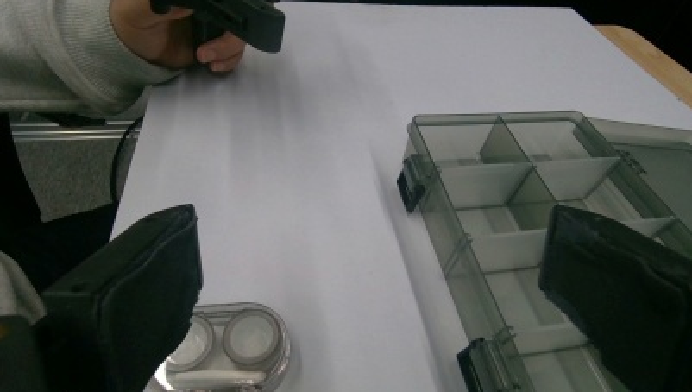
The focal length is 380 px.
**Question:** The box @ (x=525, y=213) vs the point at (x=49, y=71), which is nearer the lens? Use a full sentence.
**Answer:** Looking at the box @ (x=525, y=213) and the point at (x=49, y=71), what sits nearer the lens is the box @ (x=525, y=213).

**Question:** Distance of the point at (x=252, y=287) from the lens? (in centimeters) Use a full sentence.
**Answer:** From where the picture was taken, the point at (x=252, y=287) is about 20.6 cm away.

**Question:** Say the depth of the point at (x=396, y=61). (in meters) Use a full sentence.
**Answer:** The point at (x=396, y=61) has a depth from the camera of 0.370 m.

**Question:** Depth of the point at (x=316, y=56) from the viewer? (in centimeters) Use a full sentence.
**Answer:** Seen from the camera, the point at (x=316, y=56) lies at a depth of 36.1 cm.

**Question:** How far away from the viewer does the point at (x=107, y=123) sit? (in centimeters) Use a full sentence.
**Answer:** The z-distance from the camera to the point at (x=107, y=123) is 125.2 cm.

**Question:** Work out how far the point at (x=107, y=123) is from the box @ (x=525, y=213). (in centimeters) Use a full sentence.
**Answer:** The box @ (x=525, y=213) lies at a distance from the point at (x=107, y=123) of about 139.5 cm.

